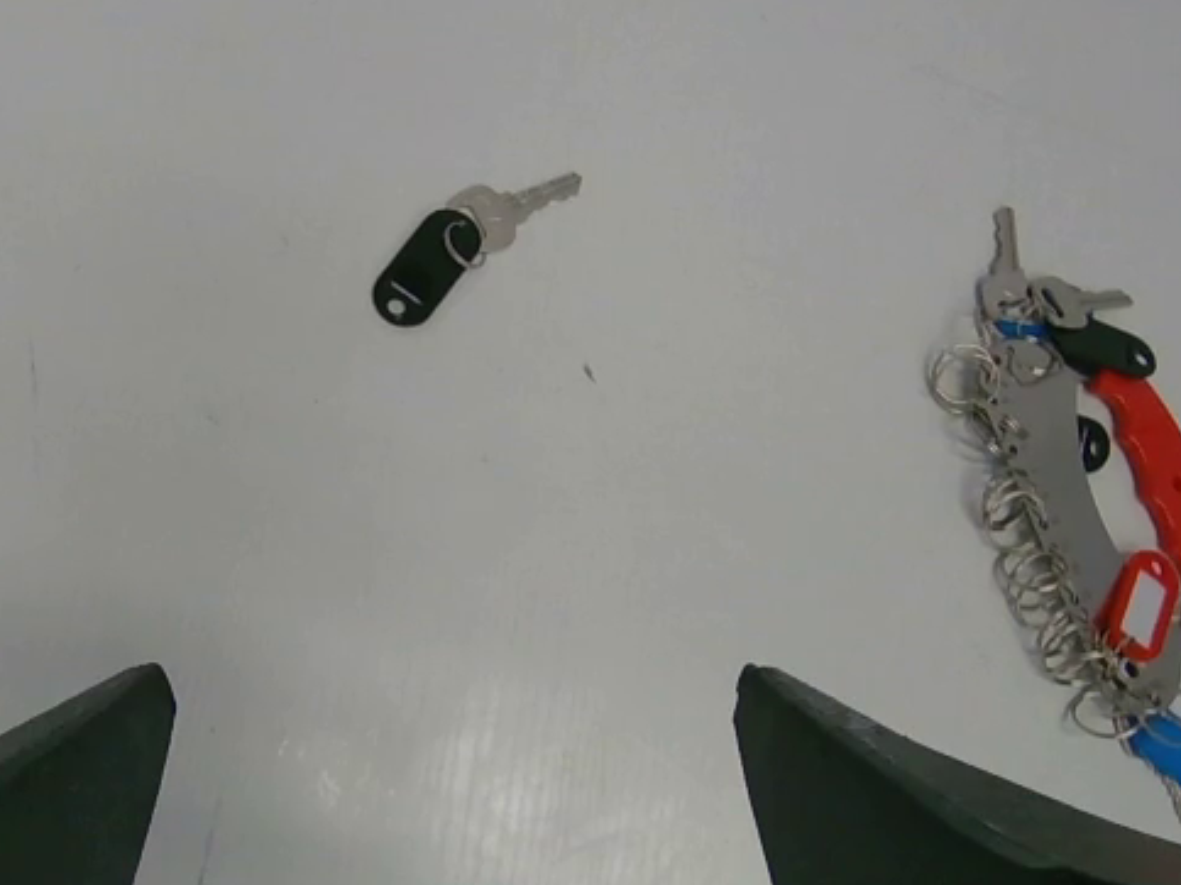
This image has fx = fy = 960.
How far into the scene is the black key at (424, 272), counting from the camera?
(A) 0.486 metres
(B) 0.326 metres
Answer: (B)
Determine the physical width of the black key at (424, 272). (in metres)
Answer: 0.021 metres.
